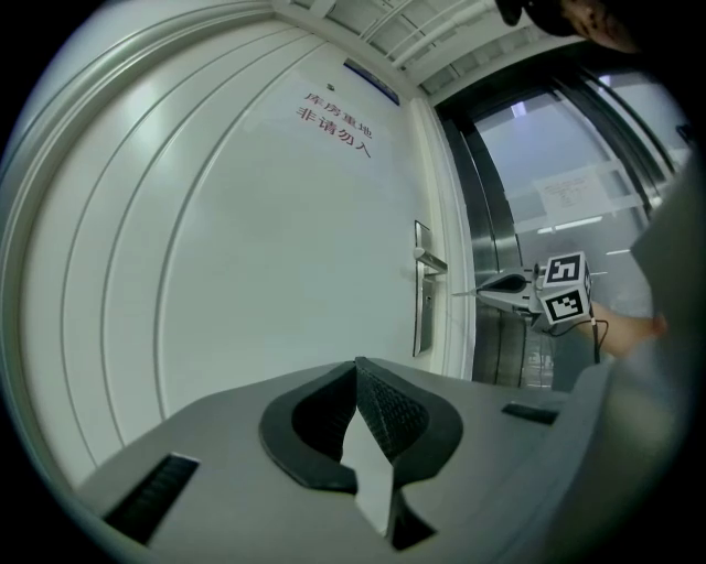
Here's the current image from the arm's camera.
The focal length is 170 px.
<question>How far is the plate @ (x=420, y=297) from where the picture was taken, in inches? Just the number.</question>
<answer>14.6</answer>
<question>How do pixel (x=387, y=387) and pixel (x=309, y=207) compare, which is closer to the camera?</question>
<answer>pixel (x=387, y=387)</answer>
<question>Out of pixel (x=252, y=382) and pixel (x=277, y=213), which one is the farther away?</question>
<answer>pixel (x=277, y=213)</answer>
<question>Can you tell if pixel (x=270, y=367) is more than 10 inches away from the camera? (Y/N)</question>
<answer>N</answer>
